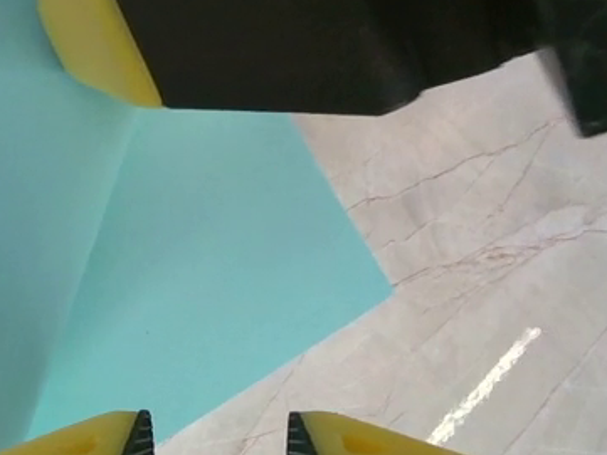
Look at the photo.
Work out how far the point at 93,314 is from the table at 527,294.
=> 13.1cm.
What distance is there between the point at 41,83 and the point at 232,143?
=> 4.4cm.
Tell me the distance from the camera to the table at 527,294.
=> 20.5cm.
Distance of the point at 21,172 from the lens?
=> 12.1cm.
Please report the distance between the lens and the point at 93,314.
=> 13.1cm.
Which of these two is further from the camera: the point at 232,143, the point at 407,316?
=> The point at 407,316.
How much distance separates the camera from the point at 281,172?
=> 15.4cm.
